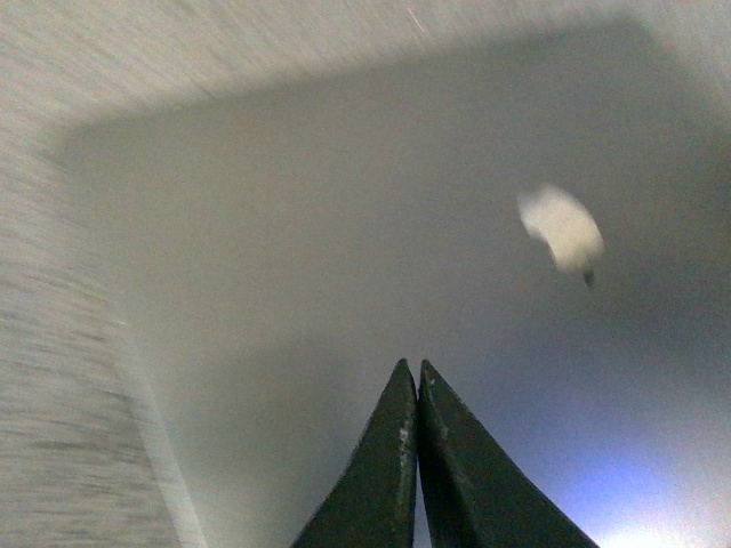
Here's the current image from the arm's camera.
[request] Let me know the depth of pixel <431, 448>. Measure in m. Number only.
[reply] 0.079
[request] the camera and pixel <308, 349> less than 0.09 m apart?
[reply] Nope
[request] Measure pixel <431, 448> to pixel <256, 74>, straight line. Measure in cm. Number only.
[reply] 20.0
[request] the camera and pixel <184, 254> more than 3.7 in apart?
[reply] Yep
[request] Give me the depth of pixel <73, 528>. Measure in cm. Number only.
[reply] 12.7
